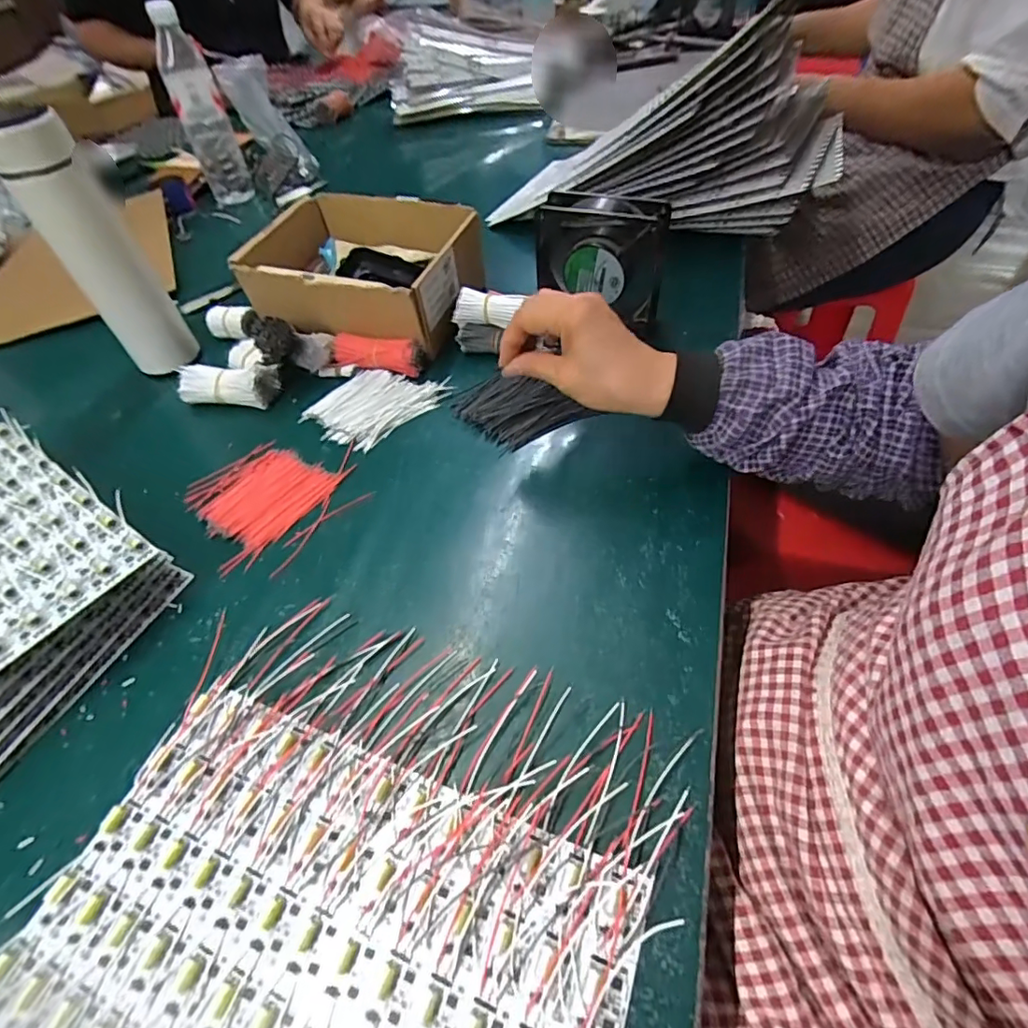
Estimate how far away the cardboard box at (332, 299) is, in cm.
61.2
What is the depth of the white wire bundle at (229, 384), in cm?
53.8
